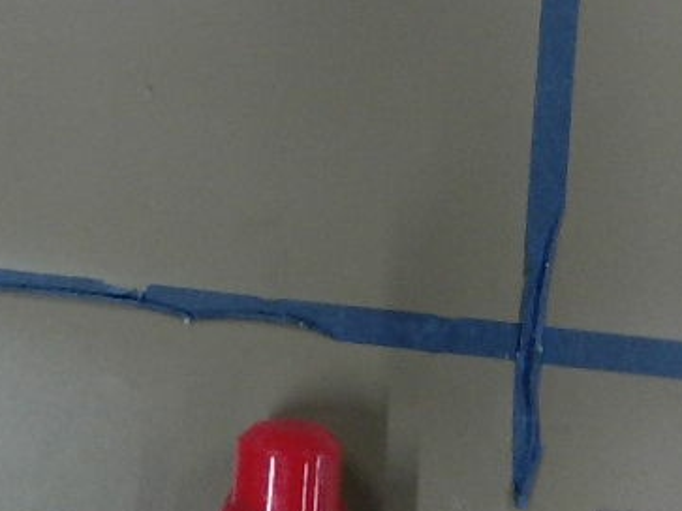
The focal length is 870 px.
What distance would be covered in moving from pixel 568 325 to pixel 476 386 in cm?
3.0

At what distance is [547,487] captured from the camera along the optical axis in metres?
0.24

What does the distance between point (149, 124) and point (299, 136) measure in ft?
0.14

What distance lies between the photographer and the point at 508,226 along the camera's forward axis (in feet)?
0.80

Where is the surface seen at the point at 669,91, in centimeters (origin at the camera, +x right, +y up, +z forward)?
(9.0, 4.5, 24.8)

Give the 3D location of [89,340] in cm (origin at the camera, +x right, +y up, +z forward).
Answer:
(-7.0, -2.4, 23.8)

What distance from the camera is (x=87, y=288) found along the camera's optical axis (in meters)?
0.24

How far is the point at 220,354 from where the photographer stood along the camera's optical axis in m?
0.24

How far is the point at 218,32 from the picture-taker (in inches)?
9.64

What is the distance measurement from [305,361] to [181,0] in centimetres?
10.8

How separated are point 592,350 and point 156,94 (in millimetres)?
139

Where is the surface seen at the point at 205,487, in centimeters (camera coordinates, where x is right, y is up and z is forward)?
(-3.7, -6.3, 23.8)

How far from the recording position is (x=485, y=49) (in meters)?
0.25

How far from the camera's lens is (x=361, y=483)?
238 mm

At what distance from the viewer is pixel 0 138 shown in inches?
9.48

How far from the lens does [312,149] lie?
24.4 cm

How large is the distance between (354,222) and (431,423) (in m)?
0.06

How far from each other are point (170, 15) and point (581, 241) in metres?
0.13
